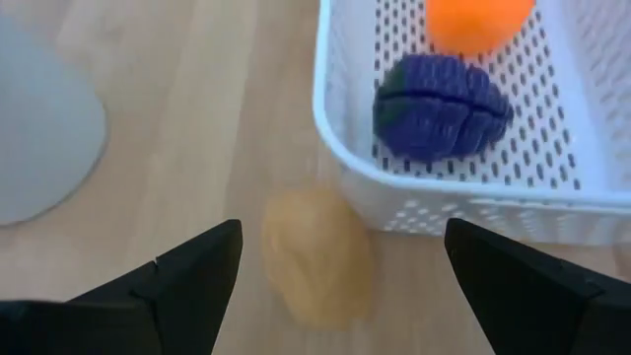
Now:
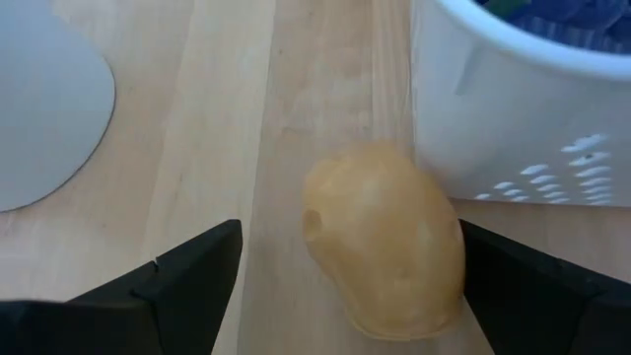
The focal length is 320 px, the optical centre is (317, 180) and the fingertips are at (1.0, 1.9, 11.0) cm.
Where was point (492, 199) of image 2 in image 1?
[396, 231]
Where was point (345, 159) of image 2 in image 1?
[293, 199]
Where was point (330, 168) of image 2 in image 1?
[283, 203]
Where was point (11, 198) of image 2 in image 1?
[11, 212]
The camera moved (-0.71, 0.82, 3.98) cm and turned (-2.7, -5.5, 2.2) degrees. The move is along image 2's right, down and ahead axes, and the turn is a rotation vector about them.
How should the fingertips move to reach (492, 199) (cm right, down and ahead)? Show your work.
In image 1: (396, 231)
Lens distortion: small
Without the rotation = (396, 231) rotated by (2.7, 5.5, -2.2) degrees = (431, 213)
Parallax in x = 431 - 492 = -61 px
Pixels from centre = 431 - 317 = 114 px
Depth = (focal length · move right - pixels from centre · move ahead) / parallax = (320 · (-0.71) - 114 · 3.98) / (-61) = (-227.2 - 453.72) / (-61) = -680.92 / (-61) = 11.2 cm
Right of the camera = (x - centre x) · depth / focal length = (492 - 317) · 11.2 / 320 = 6.1 cm
Down from the camera = (y - centre y) · depth / focal length = (199 - 180) · 11.2 / 320 = 0.7 cm
From the fingertips = (right, down, depth) - fingertips = (6.1, 0.7, 11.2) - (1.0, 1.9, 11.0) = (5.1, -1.2, 0.2) cm
Between the fingers? no
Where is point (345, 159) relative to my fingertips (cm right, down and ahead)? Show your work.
In image 1: (293, 199)
Lens distortion: small
Without the rotation = (293, 199) rotated by (2.7, 5.5, -2.2) degrees = (324, 184)
Parallax in y = 184 - 159 = 25 px
Pixels from centre = 184 - 180 = 4 px
Depth = (focal length · move down - pixels from centre · move ahead) / parallax = (320 · 0.82 - 4 · 3.98) / 25 = (262.4 - 15.92) / 25 = 246.48 / 25 = 9.9 cm
Right of the camera = (x - centre x) · depth / focal length = (345 - 317) · 9.9 / 320 = 0.9 cm
Down from the camera = (y - centre y) · depth / focal length = (159 - 180) · 9.9 / 320 = -0.6 cm
From the fingertips = (right, down, depth) - fingertips = (0.9, -0.6, 9.9) - (1.0, 1.9, 11.0) = (-0.1, -2.5, -1.1) cm
Between the fingers? no
